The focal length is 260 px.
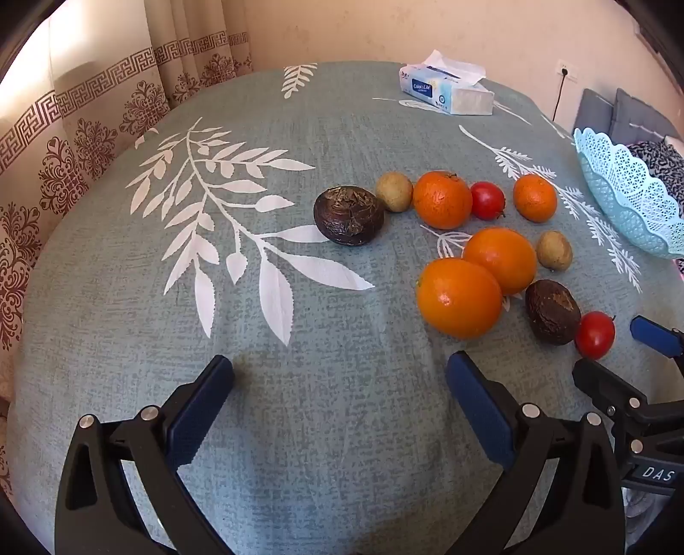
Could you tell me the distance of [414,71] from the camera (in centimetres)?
28.8

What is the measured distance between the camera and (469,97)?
10.02 inches

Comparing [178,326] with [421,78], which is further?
[421,78]

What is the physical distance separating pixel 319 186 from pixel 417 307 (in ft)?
0.38

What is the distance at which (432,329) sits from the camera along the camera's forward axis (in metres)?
0.12

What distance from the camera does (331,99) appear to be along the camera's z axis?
29.8cm

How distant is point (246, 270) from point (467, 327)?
118mm

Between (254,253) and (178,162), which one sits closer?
(254,253)

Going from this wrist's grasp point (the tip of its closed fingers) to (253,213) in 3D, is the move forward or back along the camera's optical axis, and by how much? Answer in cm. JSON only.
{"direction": "forward", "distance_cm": 4.3}

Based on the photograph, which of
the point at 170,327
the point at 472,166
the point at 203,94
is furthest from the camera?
the point at 203,94

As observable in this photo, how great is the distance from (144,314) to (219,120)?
297 millimetres

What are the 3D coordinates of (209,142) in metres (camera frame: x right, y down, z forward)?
(-0.149, -0.160, 0.245)

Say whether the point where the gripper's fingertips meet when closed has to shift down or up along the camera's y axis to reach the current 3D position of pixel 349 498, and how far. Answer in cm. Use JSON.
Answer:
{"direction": "down", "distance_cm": 4.9}

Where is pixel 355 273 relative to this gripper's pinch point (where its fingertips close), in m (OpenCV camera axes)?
(0.009, -0.039, 0.011)

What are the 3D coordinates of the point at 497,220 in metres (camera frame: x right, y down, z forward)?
(0.115, -0.045, 0.163)

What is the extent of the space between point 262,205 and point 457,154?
18.4 cm

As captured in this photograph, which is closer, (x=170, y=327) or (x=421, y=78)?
(x=170, y=327)

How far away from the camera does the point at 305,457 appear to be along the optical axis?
88mm

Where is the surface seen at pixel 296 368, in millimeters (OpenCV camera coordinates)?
(-19, 38, 111)

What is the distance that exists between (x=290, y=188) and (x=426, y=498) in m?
0.20

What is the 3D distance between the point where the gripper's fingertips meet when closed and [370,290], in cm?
3.5

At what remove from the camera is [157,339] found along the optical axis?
118mm

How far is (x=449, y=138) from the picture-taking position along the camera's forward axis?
0.760ft

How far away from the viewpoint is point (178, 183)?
20.4cm

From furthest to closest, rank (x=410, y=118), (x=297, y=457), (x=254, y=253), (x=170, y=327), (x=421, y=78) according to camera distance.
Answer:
(x=421, y=78) > (x=410, y=118) > (x=254, y=253) > (x=170, y=327) > (x=297, y=457)

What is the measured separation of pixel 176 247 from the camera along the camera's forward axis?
0.520 ft

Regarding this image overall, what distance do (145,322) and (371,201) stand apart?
0.503 feet
